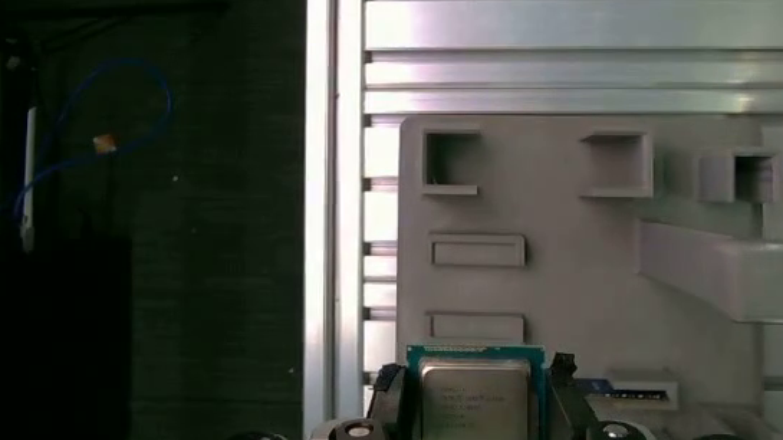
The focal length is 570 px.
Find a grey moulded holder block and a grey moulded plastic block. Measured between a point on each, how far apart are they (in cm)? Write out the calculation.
Grey moulded holder block: at (619, 151), depth ≈ 34.0 cm
Grey moulded plastic block: at (750, 279), depth ≈ 20.1 cm
Gap across the image ≈ 4.9 cm
Depth gap = 34.0 − 20.1 = 13.9 cm
Distance = √(gap across the image² + depth gap²) = √(4.9² + 13.9²) = 14.7 cm
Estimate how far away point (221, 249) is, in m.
1.232
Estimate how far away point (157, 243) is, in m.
1.241
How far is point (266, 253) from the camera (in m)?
1.226
